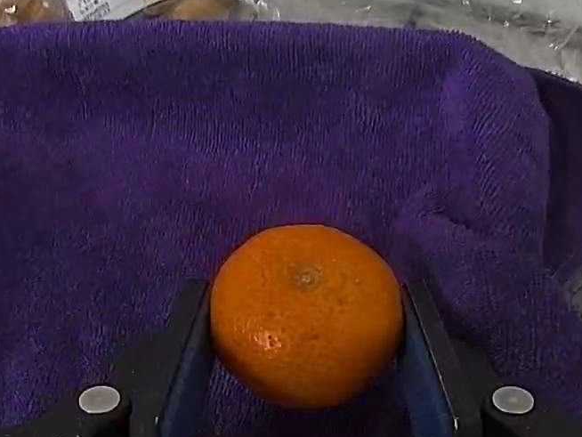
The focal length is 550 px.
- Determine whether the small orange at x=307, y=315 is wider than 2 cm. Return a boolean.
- true
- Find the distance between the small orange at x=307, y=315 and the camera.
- approx. 9.6 cm
